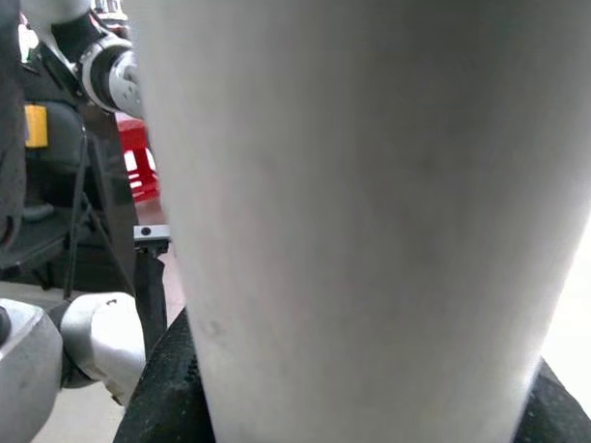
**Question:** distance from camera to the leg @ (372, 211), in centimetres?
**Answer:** 4.5

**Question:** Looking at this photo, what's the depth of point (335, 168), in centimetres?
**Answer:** 4.3

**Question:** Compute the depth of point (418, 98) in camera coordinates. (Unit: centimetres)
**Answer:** 4.0

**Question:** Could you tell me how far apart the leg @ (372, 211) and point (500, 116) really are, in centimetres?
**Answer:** 1.7

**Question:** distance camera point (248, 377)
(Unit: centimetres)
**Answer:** 5.9

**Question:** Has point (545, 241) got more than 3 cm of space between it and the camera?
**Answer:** Yes.

